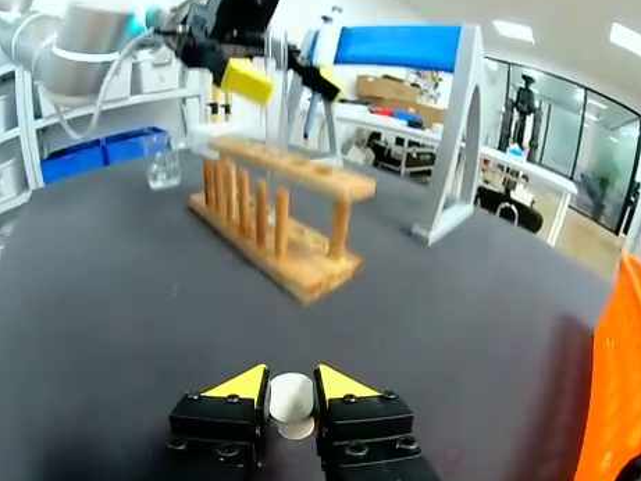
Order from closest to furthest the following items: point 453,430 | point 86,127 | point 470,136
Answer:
1. point 453,430
2. point 470,136
3. point 86,127

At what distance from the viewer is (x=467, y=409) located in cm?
14.2

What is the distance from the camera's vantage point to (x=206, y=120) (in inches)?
68.56

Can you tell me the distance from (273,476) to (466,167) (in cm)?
42.7

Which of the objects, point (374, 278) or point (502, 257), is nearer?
point (374, 278)

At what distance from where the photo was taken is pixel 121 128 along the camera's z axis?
1.765 meters

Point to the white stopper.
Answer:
[291, 409]

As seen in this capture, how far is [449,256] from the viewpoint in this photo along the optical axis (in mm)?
305

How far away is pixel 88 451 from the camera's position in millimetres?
88

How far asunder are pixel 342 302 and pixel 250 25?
28.1cm

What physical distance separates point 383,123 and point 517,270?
6.252 ft

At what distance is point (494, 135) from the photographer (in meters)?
4.747

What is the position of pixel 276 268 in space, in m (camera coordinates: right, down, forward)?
(-0.037, 0.023, 0.239)

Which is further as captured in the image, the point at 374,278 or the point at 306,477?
the point at 374,278

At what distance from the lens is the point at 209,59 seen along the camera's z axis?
0.643 feet

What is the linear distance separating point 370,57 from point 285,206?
28.5cm

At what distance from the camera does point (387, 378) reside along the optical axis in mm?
164

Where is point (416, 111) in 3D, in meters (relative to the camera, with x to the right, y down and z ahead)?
(1.087, -1.439, 2.937)
